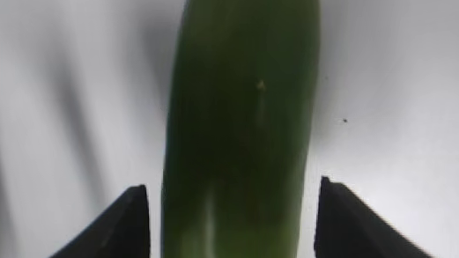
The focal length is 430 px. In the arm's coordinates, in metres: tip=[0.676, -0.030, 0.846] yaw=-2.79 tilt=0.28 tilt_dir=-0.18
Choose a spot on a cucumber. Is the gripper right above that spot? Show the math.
Cucumber: at (240, 151)
Where the gripper would land: (233, 215)
Offset right in the image ≈ 0.002 m
Offset up in the image ≈ 0.020 m
Image right, in the arm's axes = (cos(yaw), sin(yaw)) = (cos(-2.79), sin(-2.79)) = (-0.939, -0.344)
Image up, in the arm's axes = (-sin(yaw), cos(yaw)) = (0.344, -0.939)
Move = offset right × image right + offset up × image up = 0.002 × (-0.939, -0.344) + 0.020 × (0.344, -0.939) = (0.005, -0.019) m
Target = tip + move = (0.676, -0.030) + (0.005, -0.019) = (0.681, -0.049) m
Distance to move = √(0.005² + (-0.019)²) = 0.01965 m
Lined up (within 0.02 m)? 0.01965 < 0.02, so yes
